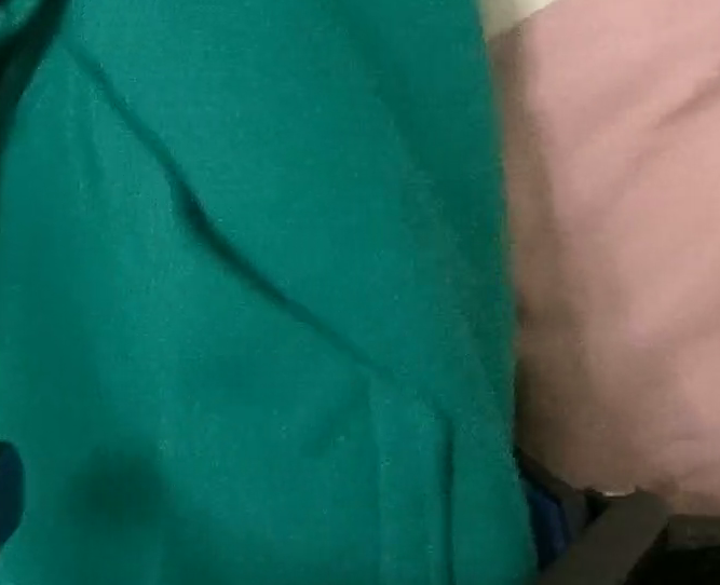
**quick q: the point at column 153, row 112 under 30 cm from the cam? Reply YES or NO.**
YES.

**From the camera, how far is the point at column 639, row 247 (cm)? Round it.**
14 cm.

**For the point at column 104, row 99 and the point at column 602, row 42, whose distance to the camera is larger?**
The point at column 104, row 99.

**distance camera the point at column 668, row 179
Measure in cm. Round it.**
14 cm.

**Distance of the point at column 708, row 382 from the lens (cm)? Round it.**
13 cm.

